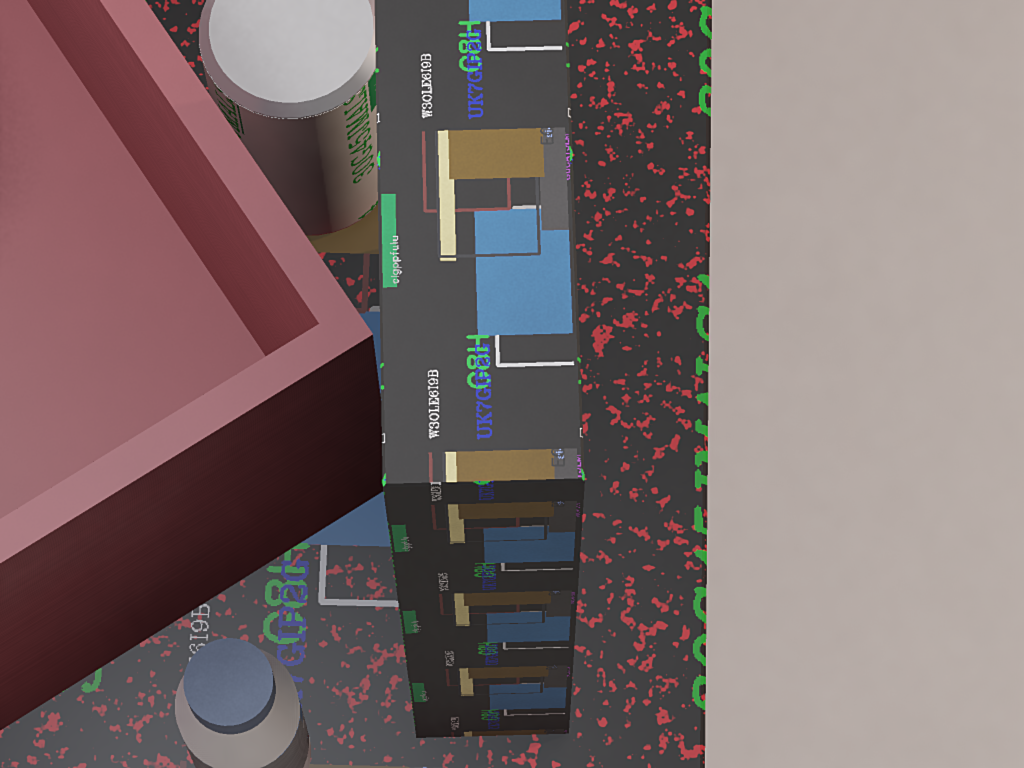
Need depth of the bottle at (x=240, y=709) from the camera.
1.11 m
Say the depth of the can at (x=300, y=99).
1.17 m
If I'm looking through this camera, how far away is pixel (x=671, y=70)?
1.30 m
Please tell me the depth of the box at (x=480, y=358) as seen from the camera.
0.93 m
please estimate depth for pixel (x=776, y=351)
2.06 m
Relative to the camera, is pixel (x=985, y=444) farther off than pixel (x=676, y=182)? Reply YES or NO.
YES
